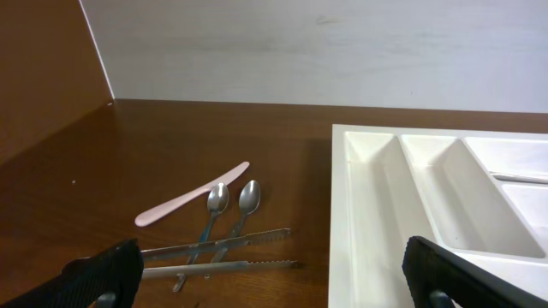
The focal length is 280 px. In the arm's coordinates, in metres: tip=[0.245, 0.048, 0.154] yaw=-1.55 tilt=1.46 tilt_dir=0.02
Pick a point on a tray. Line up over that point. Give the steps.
Tray: pixel (415, 187)
Going straight down, the gripper lands: below the image
Offset right in the image ≈ 0.152 m
Offset up in the image ≈ 0.176 m
Image right, in the arm's axes = (cos(yaw), sin(yaw)) = (cos(-1.55), sin(-1.55)) = (0.021, -1.000)
Image up, in the arm's axes = (-sin(yaw), cos(yaw)) = (1.000, 0.021)
Move = offset right × image right + offset up × image up = 0.152 × (0.021, -1.000) + 0.176 × (1.000, 0.021) = (0.179, -0.148) m
Goal = tip + move = (0.245, 0.048) + (0.179, -0.148) = (0.424, -0.100) m
Length of the move = √(0.179² + (-0.148)²) = 0.232 m
Lined up to begin with (within 0.02 m)? 0.232 ≥ 0.02, so no
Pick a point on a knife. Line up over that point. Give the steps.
Knife: pixel (149, 216)
Going straight down, the gripper lands: below the image
Offset right in the image ≈ -0.162 m
Offset up in the image ≈ 0.187 m
Image right, in the arm's axes = (cos(yaw), sin(yaw)) = (cos(-1.55), sin(-1.55)) = (0.021, -1.000)
Image up, in the arm's axes = (-sin(yaw), cos(yaw)) = (1.000, 0.021)
Move = offset right × image right + offset up × image up = -0.162 × (0.021, -1.000) + 0.187 × (1.000, 0.021) = (0.184, 0.166) m
Goal = tip + move = (0.245, 0.048) + (0.184, 0.166) = (0.429, 0.214) m
Length of the move = √(0.184² + 0.166²) = 0.248 m
Lined up to begin with (within 0.02 m)? 0.248 ≥ 0.02, so no
